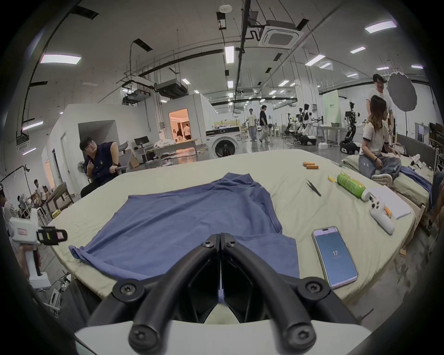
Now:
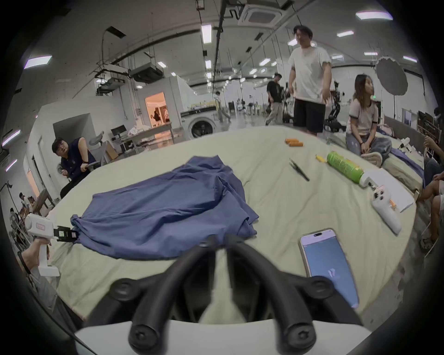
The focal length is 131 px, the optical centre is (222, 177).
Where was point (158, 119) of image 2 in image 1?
[179, 134]
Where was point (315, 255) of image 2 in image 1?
[323, 243]
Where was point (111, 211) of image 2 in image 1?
[153, 211]
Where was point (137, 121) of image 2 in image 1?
[159, 134]
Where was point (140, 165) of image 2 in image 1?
[173, 176]
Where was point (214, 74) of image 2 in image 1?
[235, 94]
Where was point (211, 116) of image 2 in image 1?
[234, 136]
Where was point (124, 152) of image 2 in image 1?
[145, 163]
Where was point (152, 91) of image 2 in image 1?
[176, 107]
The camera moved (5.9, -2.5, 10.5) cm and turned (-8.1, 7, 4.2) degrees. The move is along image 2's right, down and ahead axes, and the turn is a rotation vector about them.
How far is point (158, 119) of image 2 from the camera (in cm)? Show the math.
Same point in image 1: (179, 134)
Lens distortion: too large to triangulate
Depth ≈ 619.0 cm
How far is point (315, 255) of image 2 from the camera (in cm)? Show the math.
Same point in image 1: (323, 243)
Lens distortion: too large to triangulate
Depth ≈ 14.6 cm
